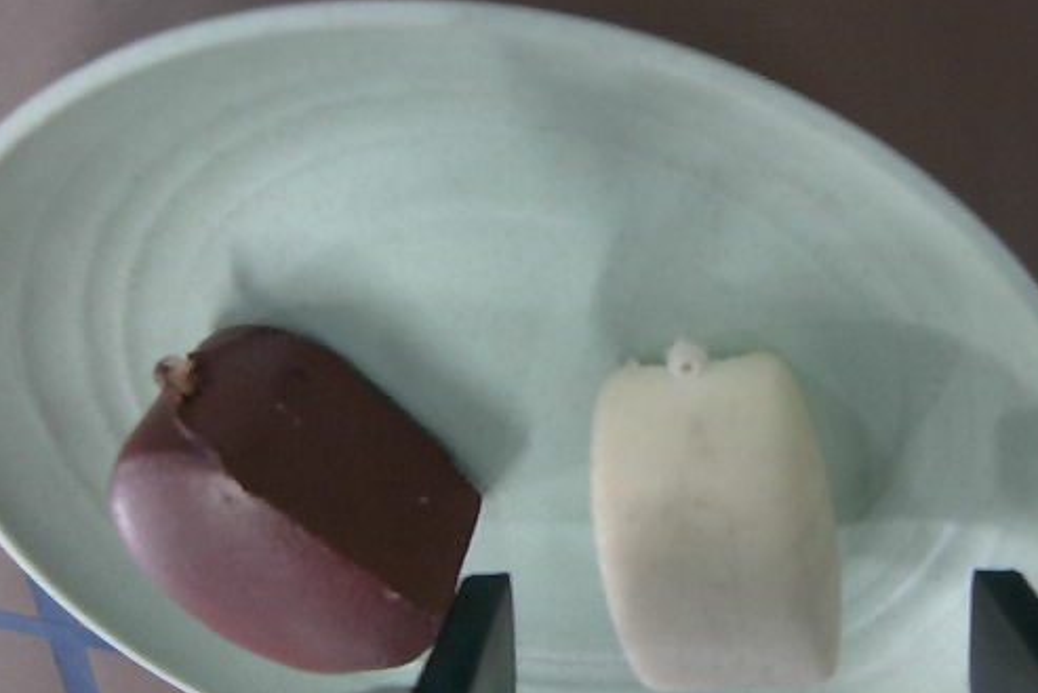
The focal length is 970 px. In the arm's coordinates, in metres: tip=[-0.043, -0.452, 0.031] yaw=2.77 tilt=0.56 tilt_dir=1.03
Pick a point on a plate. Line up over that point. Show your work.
Plate: at (495, 199)
Spot straight below the gripper: (737, 614)
Error right in the image: about -0.041 m
Error up in the image: about 0.059 m
Image right, in the arm's axes = (cos(yaw), sin(yaw)) = (cos(2.77), sin(2.77)) = (-0.932, 0.363)
Image up, in the arm's axes = (-sin(yaw), cos(yaw)) = (-0.363, -0.932)
Move = error right * image right + error up * image up = -0.041 * (-0.932, 0.363) + 0.059 * (-0.363, -0.932) = (0.017, -0.070) m
Goal = tip + move = (-0.043, -0.452) + (0.017, -0.070) = (-0.026, -0.522) m
Distance to move = sqrt(0.017^2 + (-0.070)^2) = 0.072 m
Lined up already (within 0.02 m)? 0.072 >= 0.02, so no
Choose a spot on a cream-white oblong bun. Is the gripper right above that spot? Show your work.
Cream-white oblong bun: at (710, 487)
Spot straight below the gripper: (737, 614)
Error right in the image: about -0.005 m
Error up in the image: about 0.027 m
Image right, in the arm's axes = (cos(yaw), sin(yaw)) = (cos(2.77), sin(2.77)) = (-0.932, 0.363)
Image up, in the arm's axes = (-sin(yaw), cos(yaw)) = (-0.363, -0.932)
Move = error right * image right + error up * image up = -0.005 * (-0.932, 0.363) + 0.027 * (-0.363, -0.932) = (-0.005, -0.027) m
Goal = tip + move = (-0.043, -0.452) + (-0.005, -0.027) = (-0.048, -0.479) m
Distance to move = sqrt((-0.005)^2 + (-0.027)^2) = 0.027 m
Lined up (within 0.02 m)? 0.027 >= 0.02, so no
